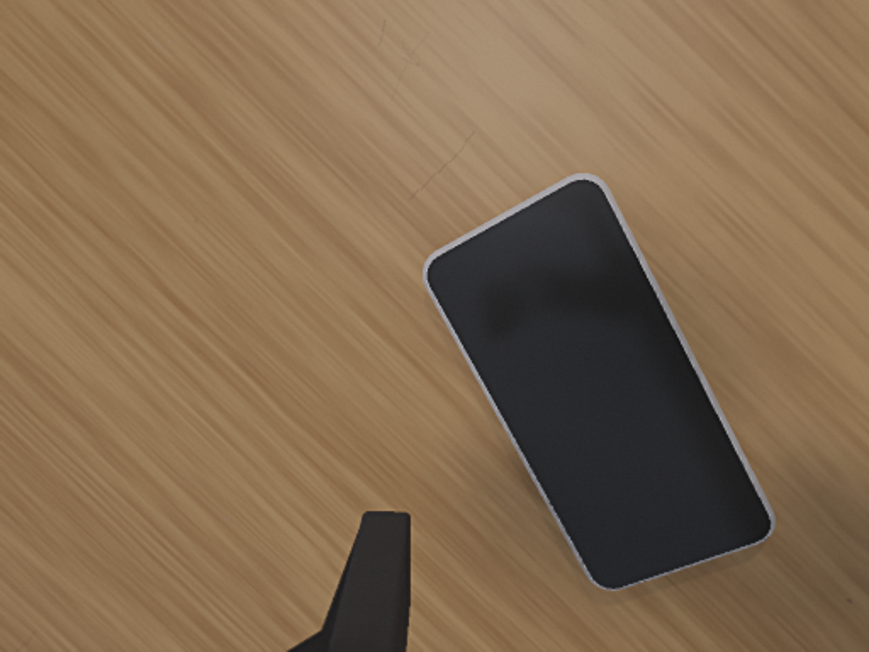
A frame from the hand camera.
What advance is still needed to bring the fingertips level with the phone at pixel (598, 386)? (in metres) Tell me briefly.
Roughly 0.093 m.
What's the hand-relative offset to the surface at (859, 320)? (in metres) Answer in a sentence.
It's 0.091 m right, 0.028 m up and 0.087 m forward.
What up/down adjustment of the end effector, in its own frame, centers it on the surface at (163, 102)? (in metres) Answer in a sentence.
I'd say 0.100 m up.
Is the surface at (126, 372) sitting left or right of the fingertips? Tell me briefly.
Left, as far as I can tell.
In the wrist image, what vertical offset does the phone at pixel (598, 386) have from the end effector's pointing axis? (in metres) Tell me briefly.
A correction of 0.003 m up.
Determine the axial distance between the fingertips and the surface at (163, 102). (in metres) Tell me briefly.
0.131 m from the fingertips.
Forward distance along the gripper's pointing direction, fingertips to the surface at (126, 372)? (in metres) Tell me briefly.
0.136 m along the approach axis.
